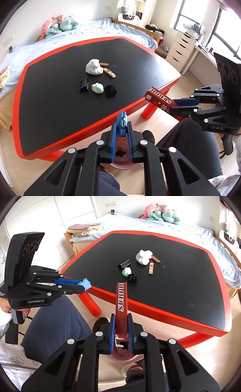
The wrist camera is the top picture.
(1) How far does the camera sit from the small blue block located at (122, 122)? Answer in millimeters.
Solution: 114 mm
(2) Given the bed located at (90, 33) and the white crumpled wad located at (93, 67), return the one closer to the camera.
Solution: the white crumpled wad
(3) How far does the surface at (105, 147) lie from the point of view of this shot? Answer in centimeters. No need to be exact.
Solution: 8 cm
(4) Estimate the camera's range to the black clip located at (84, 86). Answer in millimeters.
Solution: 235 mm
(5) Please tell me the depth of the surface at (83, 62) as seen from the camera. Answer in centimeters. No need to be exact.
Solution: 32 cm
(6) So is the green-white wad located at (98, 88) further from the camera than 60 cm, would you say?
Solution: no
